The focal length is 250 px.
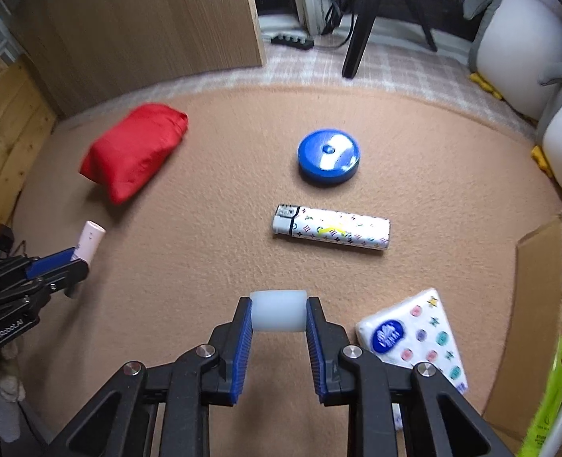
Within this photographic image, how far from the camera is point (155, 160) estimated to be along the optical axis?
211 mm

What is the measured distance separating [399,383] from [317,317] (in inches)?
1.81

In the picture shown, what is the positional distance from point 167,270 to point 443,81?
0.381m

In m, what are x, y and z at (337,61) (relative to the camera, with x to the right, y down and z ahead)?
(0.073, -0.217, 0.259)

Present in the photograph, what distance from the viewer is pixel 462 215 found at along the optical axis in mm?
160

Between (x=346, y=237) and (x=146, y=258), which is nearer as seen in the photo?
(x=346, y=237)

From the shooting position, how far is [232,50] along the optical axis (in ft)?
0.859

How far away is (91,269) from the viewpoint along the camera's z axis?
0.680 feet

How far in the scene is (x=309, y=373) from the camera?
0.142m

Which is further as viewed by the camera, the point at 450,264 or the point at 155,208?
the point at 155,208

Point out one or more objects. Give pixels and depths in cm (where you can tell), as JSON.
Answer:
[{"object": "tissue pack", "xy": [417, 335], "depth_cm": 11.3}, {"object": "white cap", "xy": [277, 310], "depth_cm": 11.1}, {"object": "cardboard box", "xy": [536, 284]}]

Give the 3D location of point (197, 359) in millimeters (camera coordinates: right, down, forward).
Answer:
(-28, 44, 71)

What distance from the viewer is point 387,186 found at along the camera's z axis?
0.181 meters

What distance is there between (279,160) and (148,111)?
16.6 cm

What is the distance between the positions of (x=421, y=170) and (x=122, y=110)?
0.434 metres

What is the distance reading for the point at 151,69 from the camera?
0.975 feet

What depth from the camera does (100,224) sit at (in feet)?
0.746

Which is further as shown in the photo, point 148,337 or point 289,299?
point 148,337
